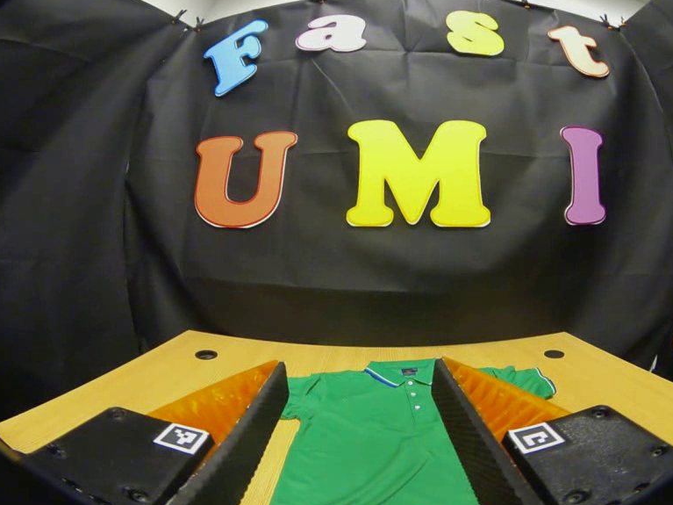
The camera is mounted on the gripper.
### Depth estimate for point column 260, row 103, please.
0.647 m

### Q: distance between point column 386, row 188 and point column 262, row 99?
0.443 m

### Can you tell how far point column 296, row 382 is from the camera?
0.480 m

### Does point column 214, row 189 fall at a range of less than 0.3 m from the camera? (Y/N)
N

